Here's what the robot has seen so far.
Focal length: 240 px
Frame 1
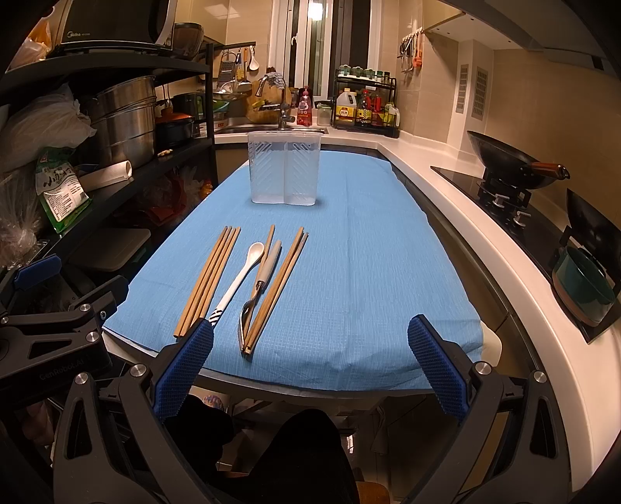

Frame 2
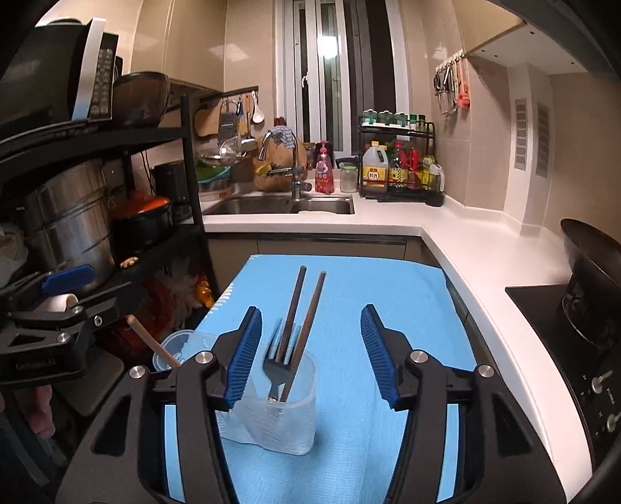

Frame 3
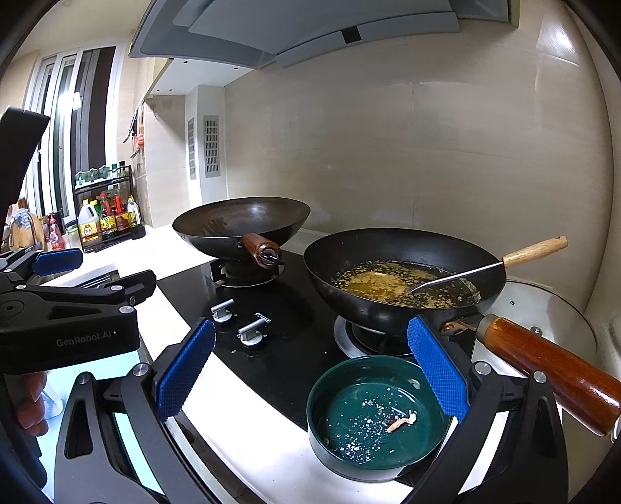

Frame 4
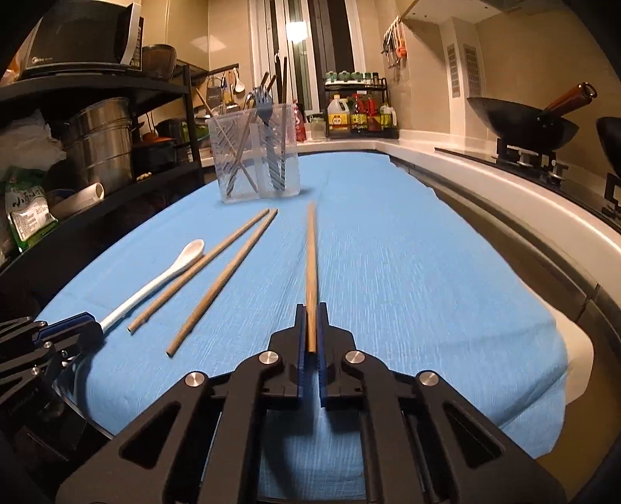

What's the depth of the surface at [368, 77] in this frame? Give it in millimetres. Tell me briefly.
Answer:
Estimated at 1144 mm.
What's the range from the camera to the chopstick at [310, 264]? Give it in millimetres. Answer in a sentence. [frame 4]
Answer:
I'd say 189 mm.
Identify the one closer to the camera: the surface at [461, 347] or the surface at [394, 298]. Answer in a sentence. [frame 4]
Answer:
Pretty sure it's the surface at [461, 347].
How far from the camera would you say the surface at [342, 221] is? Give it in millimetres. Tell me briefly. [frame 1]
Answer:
Roughly 456 mm.
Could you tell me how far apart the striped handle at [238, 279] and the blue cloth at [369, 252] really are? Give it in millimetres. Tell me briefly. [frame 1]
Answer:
Somewhere around 206 mm.
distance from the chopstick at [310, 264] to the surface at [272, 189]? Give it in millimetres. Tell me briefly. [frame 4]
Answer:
About 240 mm.
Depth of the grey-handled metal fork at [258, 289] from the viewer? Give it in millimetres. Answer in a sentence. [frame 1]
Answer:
I'd say 290 mm.
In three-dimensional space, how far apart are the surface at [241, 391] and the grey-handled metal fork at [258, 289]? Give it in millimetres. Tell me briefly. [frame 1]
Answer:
Around 128 mm.
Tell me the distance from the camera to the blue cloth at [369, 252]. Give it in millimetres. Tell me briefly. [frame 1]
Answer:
Estimated at 378 mm.
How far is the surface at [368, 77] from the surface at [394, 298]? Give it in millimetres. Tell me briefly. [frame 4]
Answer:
Roughly 1537 mm.
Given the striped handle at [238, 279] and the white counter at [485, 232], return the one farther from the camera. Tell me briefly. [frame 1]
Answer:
The white counter.
